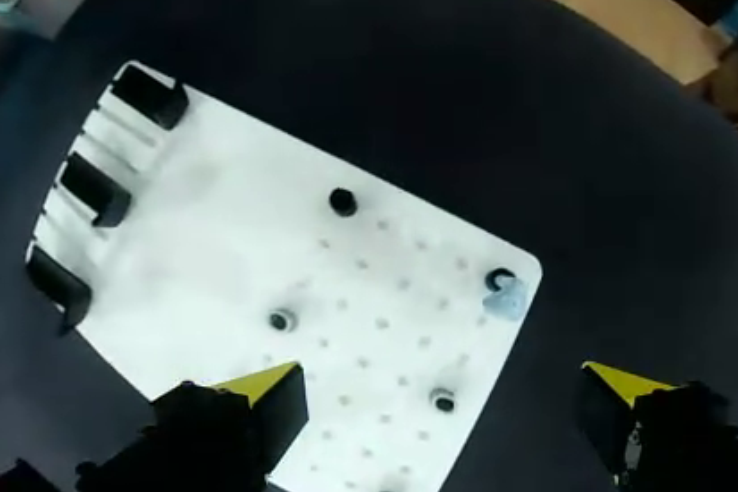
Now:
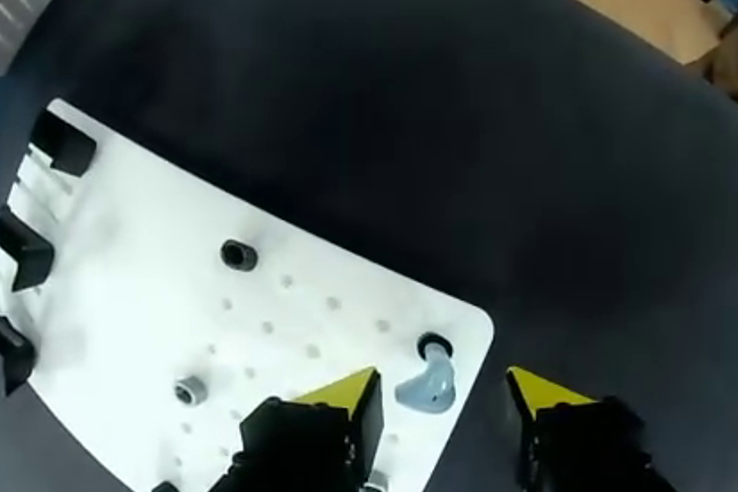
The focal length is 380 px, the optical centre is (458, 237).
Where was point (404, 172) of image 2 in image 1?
[476, 150]
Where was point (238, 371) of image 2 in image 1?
[331, 302]
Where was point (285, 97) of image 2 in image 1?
[376, 82]
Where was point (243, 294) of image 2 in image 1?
[341, 236]
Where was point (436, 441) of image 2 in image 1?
[497, 363]
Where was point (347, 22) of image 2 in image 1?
[425, 28]
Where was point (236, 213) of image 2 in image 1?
[334, 169]
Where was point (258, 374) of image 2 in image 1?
[349, 305]
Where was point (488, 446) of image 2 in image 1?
[535, 372]
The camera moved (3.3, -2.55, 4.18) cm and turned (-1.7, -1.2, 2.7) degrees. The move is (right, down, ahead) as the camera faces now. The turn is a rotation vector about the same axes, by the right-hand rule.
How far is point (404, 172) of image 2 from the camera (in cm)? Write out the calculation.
In image 1: (476, 150)
Lens distortion: small
Without the rotation = (476, 150) rotated by (1.7, 1.2, -2.7) degrees = (480, 137)
Parallax in x = 480 − 404 = 76 px
Pixels from centre = 480 − 458 = 22 px
Depth = (focal length × move right − pixels from centre × move ahead) ÷ parallax = (380 × 3.3 − 22 × 4.18) ÷ 76 = (1254 − 91.96) ÷ 76 = 1162.04 ÷ 76 = 15.3 cm
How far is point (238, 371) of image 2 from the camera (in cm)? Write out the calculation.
In image 1: (331, 302)
Lens distortion: too large to triangulate
Estimated depth ≈ 12.4 cm
